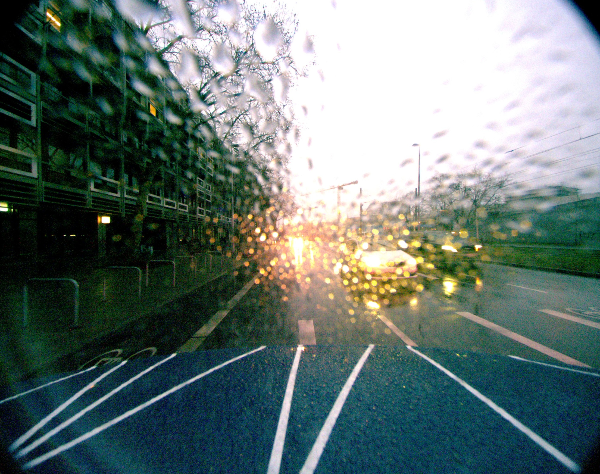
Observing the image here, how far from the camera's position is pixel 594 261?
9.89 metres

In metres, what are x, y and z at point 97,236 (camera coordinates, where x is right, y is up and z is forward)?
(-14.68, 0.19, 15.18)

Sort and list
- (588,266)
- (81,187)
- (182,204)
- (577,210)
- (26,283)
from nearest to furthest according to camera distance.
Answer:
(26,283)
(588,266)
(81,187)
(182,204)
(577,210)

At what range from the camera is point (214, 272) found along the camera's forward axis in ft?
34.8

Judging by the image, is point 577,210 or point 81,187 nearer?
point 81,187

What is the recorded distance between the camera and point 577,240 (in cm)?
3118

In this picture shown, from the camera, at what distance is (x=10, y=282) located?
7.65 metres

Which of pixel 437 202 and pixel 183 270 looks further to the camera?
pixel 437 202

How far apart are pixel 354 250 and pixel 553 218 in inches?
1857

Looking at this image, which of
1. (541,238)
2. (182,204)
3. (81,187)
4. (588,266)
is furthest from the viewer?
(541,238)

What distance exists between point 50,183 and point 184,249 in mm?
13789

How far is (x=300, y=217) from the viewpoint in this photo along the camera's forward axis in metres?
62.3

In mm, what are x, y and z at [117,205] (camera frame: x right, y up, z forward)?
(-13180, 2442, 15086)

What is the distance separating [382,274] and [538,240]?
4886 centimetres

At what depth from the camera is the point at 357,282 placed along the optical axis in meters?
7.31

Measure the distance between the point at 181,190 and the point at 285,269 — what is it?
21.9m

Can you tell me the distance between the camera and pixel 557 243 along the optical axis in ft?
111

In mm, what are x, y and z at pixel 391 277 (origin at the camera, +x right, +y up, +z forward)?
(2821, -1195, 6609)

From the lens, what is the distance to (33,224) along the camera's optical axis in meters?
14.0

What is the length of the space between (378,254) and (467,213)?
69.3m

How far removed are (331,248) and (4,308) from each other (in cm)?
2433

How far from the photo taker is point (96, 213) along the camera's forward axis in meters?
14.6
